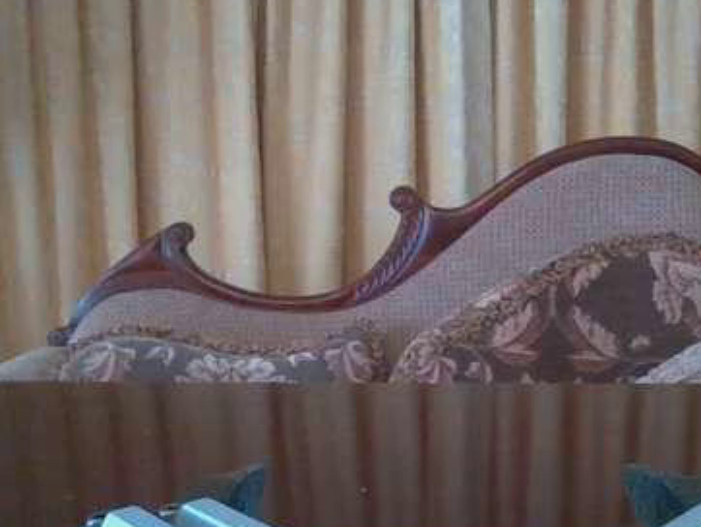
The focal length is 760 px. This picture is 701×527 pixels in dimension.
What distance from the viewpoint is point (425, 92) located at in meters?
2.328

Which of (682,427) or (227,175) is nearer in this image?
(682,427)

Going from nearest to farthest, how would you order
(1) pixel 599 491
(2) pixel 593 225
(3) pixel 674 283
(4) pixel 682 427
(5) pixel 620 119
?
1. (1) pixel 599 491
2. (4) pixel 682 427
3. (3) pixel 674 283
4. (2) pixel 593 225
5. (5) pixel 620 119

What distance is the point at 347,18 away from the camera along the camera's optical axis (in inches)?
92.32

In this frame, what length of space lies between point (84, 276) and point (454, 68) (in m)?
1.346

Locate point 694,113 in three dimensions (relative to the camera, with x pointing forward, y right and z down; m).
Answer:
(2.242, 1.040, -0.456)

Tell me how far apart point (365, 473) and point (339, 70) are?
201.7cm

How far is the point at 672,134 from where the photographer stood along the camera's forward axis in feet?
7.364

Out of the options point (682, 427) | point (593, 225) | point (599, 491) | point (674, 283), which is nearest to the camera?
point (599, 491)

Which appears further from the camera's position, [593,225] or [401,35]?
[401,35]

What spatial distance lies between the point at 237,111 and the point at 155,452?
196.9 centimetres

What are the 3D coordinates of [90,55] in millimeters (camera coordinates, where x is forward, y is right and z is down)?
(2454, -805, -645)

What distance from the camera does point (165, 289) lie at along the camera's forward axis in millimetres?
1906

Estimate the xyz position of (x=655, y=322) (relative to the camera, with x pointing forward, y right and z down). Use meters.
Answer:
(1.475, 0.612, 0.118)

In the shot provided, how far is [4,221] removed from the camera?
2.546 m

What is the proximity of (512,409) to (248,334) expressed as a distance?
128.9cm

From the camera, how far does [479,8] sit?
89.63 inches

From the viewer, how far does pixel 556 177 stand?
5.811ft

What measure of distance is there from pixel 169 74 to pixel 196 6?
222 millimetres

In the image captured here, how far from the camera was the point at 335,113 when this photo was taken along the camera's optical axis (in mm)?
2362

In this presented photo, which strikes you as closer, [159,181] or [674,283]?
[674,283]

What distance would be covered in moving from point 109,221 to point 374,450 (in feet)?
7.079

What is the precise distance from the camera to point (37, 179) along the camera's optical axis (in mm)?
2529
